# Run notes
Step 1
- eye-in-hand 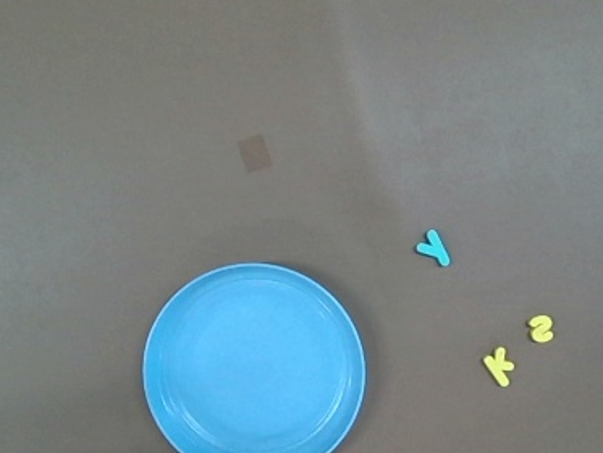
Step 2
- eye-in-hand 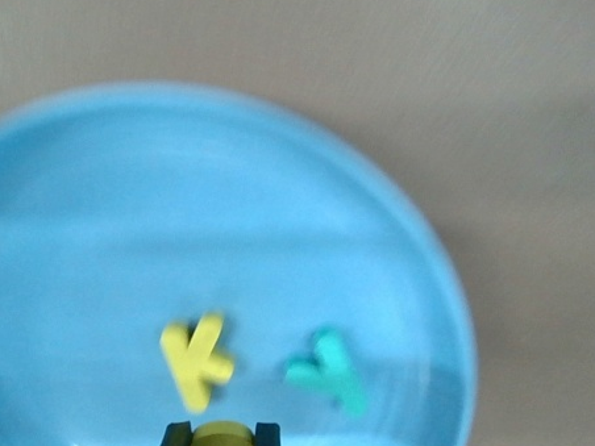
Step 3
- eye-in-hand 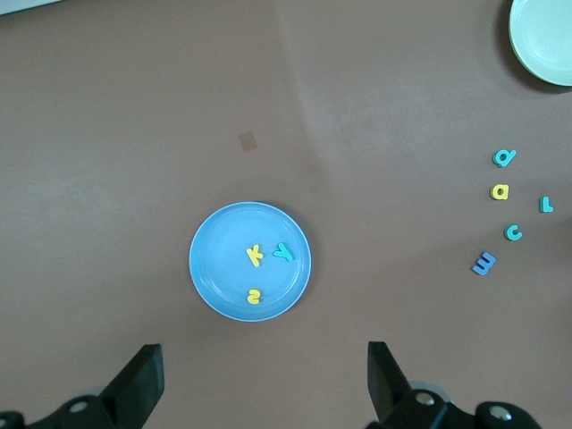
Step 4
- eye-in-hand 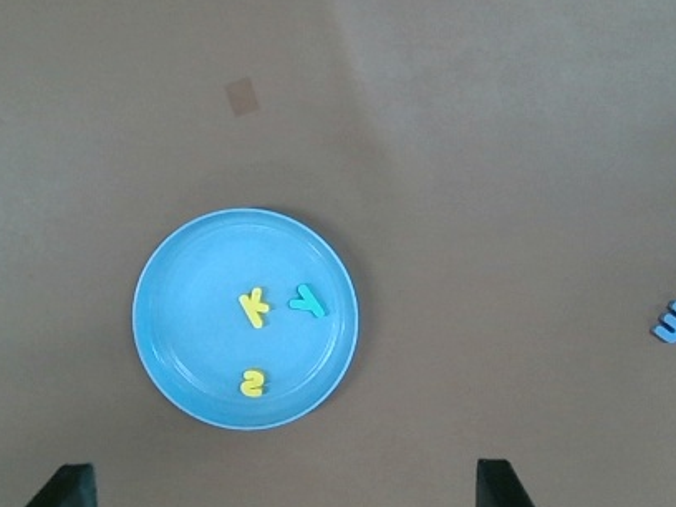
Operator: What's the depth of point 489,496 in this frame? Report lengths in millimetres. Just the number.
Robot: 137
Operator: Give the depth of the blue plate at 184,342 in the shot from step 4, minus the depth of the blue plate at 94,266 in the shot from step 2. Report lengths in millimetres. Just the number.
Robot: 416
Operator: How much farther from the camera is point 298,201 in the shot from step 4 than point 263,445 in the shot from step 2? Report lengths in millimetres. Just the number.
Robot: 435
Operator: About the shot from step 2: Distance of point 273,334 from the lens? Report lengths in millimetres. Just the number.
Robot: 178
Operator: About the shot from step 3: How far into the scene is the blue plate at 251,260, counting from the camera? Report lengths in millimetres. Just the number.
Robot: 579
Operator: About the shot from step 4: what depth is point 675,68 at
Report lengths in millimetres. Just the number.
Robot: 559
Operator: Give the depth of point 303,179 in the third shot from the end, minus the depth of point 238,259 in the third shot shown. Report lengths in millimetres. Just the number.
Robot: -424
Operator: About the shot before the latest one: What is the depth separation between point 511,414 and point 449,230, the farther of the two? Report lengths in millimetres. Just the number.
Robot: 478
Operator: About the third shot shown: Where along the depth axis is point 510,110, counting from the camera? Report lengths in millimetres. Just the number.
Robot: 547
